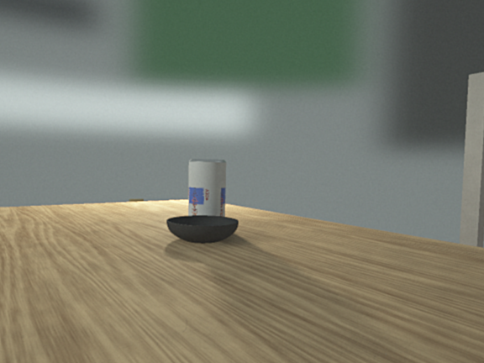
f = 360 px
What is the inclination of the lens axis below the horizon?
approximately 2°
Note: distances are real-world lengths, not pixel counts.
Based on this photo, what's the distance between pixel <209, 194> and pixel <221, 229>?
approximately 125 millimetres
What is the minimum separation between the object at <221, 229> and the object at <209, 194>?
approximately 18 millimetres
